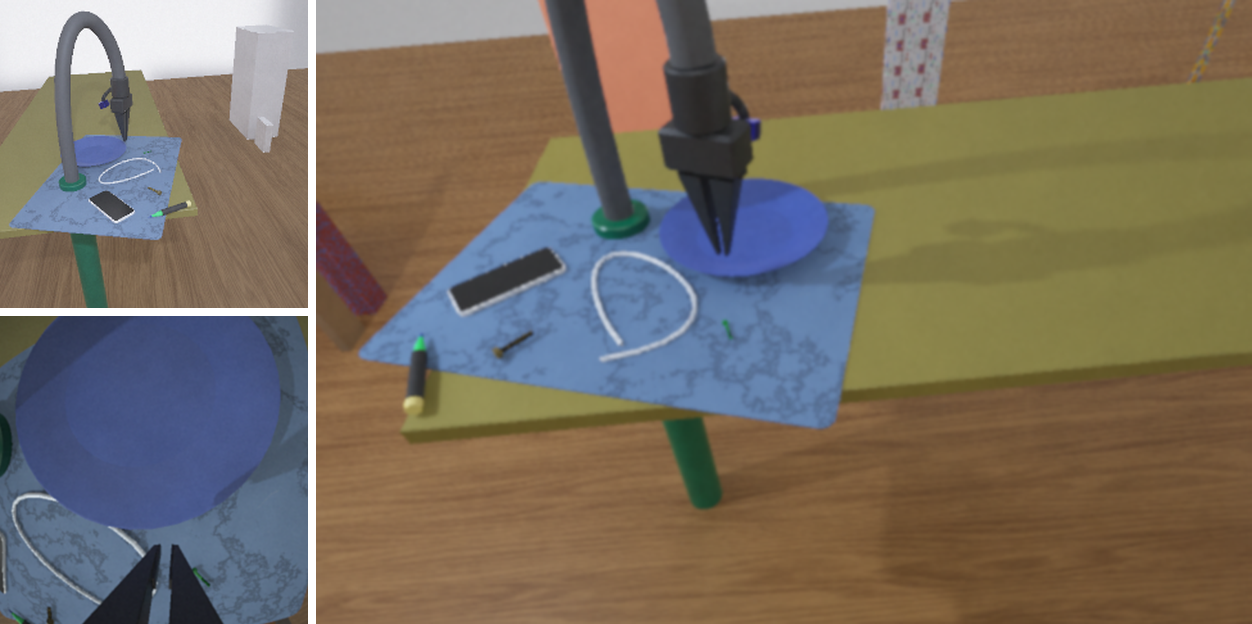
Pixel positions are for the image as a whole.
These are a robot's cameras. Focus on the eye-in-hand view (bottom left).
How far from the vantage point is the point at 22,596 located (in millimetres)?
250

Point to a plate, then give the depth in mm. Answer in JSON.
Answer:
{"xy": [147, 403], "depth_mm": 175}

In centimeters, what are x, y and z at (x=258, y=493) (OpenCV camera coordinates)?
(10.3, 2.0, 17.5)

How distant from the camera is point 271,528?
0.583ft

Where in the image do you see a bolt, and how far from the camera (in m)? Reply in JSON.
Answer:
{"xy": [207, 583], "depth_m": 0.191}

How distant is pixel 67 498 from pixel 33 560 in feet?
0.459

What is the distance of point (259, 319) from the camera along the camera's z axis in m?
0.149

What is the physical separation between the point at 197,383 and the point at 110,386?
79mm

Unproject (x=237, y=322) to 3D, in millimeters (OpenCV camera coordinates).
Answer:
(68, -140, 137)

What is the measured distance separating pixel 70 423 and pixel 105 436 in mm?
42

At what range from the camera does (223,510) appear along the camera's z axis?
18.3 cm

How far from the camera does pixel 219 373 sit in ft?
0.527

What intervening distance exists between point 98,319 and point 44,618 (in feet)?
1.469

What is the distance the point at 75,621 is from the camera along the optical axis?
23.9 cm

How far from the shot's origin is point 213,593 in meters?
0.198

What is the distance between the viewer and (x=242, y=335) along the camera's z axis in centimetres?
14.0
